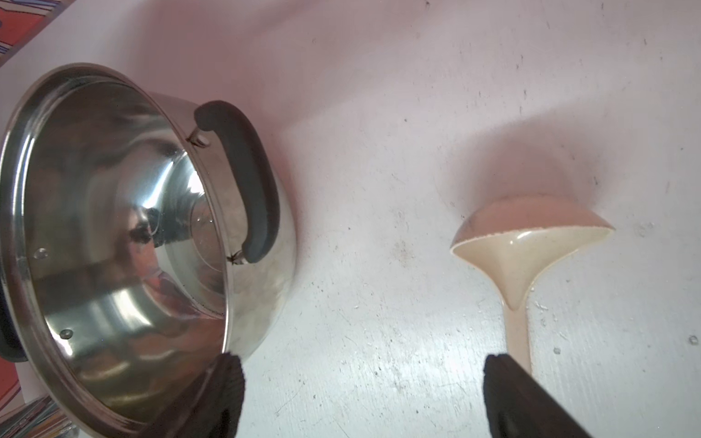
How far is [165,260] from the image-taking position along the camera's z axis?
0.382 meters

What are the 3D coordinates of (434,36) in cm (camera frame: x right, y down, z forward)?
(6.5, -13.2, 22.6)

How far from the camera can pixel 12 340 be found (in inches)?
12.04

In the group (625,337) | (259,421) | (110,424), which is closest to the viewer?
(625,337)

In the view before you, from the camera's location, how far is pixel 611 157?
0.193 meters

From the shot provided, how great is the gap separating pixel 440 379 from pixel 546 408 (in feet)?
0.721

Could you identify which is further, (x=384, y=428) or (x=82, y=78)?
(x=384, y=428)

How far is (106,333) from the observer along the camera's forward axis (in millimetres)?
322

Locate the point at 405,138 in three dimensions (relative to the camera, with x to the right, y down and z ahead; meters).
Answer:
(0.045, -0.063, 0.248)

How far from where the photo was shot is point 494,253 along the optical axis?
0.748 ft

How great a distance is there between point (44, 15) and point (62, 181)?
318 mm

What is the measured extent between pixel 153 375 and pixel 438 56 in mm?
357

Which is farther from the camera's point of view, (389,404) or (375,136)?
(389,404)

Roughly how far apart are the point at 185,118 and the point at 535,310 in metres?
0.271

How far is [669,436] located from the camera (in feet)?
0.670

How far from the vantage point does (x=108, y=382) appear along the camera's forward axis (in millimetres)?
292

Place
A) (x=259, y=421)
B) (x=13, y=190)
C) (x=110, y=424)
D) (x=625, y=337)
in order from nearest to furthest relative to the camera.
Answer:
(x=625, y=337)
(x=110, y=424)
(x=13, y=190)
(x=259, y=421)

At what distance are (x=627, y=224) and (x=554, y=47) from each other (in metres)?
0.122

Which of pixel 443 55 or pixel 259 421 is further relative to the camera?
pixel 259 421

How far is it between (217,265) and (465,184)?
277 mm

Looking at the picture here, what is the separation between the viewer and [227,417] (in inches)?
3.59

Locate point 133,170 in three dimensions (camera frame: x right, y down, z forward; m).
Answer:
(-0.225, -0.048, 0.333)

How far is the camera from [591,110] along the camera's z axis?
19.4 cm
